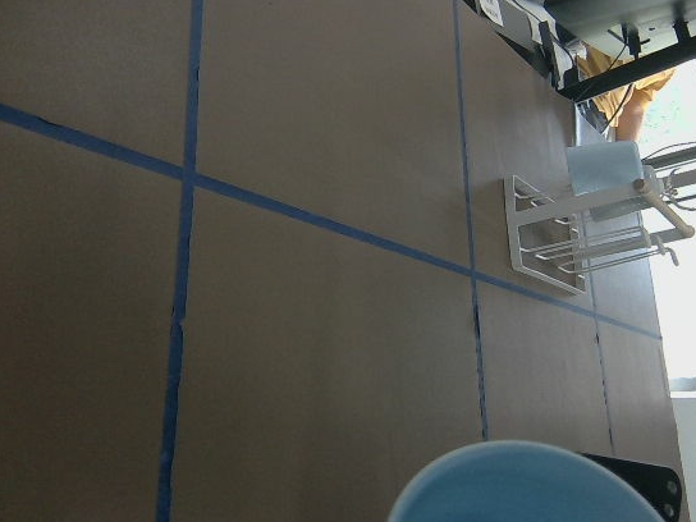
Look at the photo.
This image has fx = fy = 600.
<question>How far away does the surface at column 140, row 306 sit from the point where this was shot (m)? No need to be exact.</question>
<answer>approximately 0.37 m</answer>
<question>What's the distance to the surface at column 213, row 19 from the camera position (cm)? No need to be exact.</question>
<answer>approximately 46 cm</answer>
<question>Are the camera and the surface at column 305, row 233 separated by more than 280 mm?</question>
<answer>yes</answer>
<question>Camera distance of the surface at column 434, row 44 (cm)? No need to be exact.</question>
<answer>approximately 73 cm</answer>
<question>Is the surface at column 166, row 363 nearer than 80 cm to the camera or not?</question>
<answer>yes</answer>
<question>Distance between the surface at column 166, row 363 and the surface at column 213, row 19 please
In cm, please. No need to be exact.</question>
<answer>approximately 27 cm</answer>
